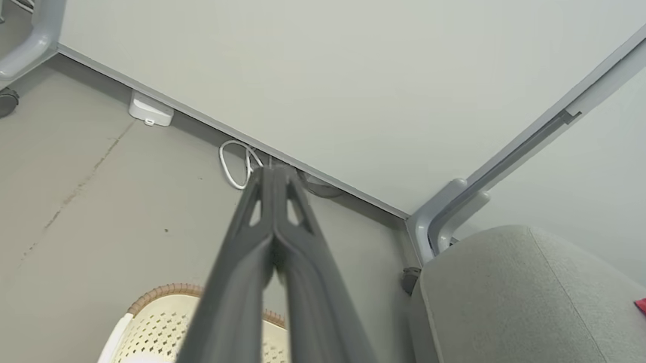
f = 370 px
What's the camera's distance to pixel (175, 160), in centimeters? 74.9 centimeters
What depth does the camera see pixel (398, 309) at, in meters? 0.857 meters
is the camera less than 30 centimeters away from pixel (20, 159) Nope
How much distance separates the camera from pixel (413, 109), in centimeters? 79.2 centimeters
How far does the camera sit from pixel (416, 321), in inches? 29.3 inches
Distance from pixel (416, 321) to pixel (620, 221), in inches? 26.6 inches
